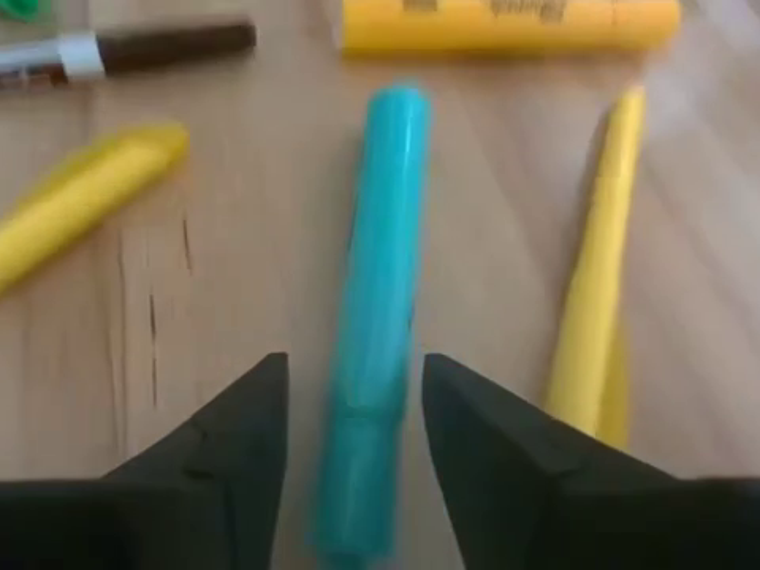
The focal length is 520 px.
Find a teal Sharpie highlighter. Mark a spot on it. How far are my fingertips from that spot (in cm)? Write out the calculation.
Where the fingertips would meet: pixel (361, 374), depth: about 10.9 cm
Teal Sharpie highlighter: pixel (357, 488), depth: about 9.7 cm
Forward = object depth - fingertip depth = 9.7 - 10.9 = -1.2 cm
Right of the fingertips: about -0.2 cm
Down from the fingertips: about 1.9 cm
Distance = sqrt(forward^2 + right^2 + down^2) = sqrt((-1.2)^2 + (-0.2)^2 + 1.9^2) = 2.3 cm
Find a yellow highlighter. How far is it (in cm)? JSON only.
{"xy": [100, 179], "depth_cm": 12.9}
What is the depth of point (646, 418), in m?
0.123
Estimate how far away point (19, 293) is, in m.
0.123
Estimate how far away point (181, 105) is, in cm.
15.4
